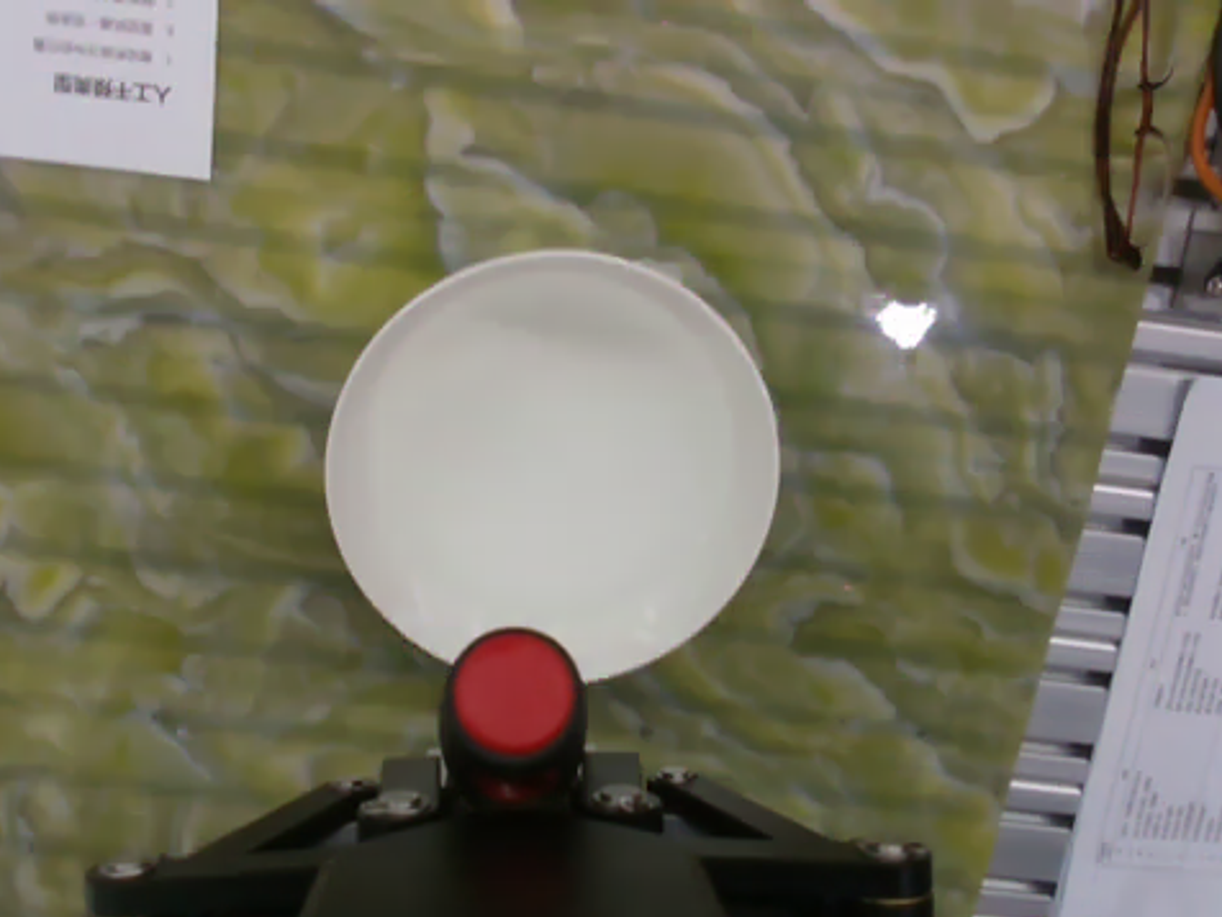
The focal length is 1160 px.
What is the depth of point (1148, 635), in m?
0.576
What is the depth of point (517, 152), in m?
0.515
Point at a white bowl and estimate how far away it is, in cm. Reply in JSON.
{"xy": [553, 440], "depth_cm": 52.5}
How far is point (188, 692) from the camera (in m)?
0.571
